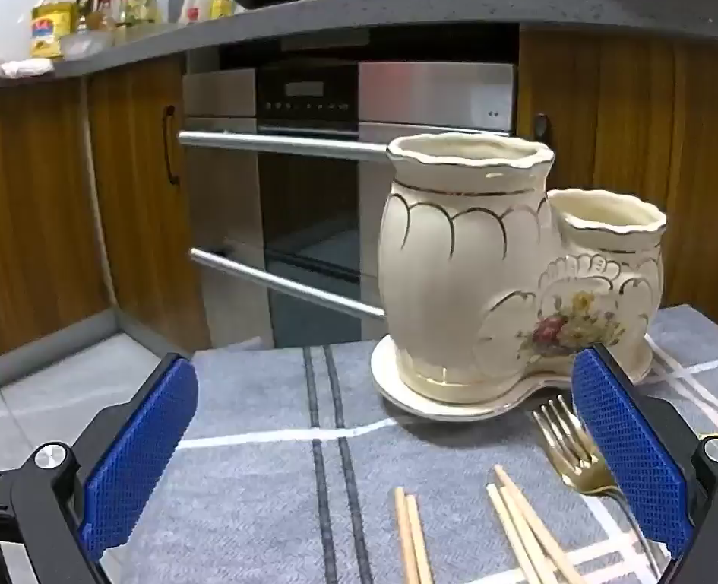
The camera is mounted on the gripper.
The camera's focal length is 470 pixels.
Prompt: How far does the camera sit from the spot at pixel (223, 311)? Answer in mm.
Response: 890mm

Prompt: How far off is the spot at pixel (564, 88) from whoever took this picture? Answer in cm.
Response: 40.6cm

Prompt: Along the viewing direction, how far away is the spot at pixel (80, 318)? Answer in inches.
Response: 45.5in

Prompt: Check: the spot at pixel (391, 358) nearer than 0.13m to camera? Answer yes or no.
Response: no

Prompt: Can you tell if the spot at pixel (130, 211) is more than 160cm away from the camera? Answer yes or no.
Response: no

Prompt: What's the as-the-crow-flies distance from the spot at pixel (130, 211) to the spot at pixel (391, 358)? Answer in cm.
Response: 92.5cm

